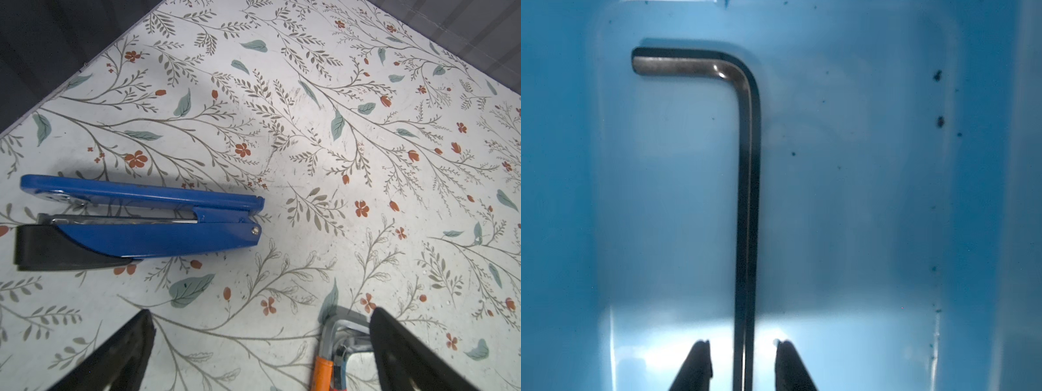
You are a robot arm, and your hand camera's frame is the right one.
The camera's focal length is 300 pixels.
The arm's lateral step to align the jaws with the dark L-shaped hex key at (x=747, y=205) is 0.1 inches to the right.
The gripper's remaining advance to be level with the dark L-shaped hex key at (x=747, y=205) is 1.6 inches.
In the gripper's own frame, the dark L-shaped hex key at (x=747, y=205)'s up/down displacement from the approach line is 1.2 inches up.
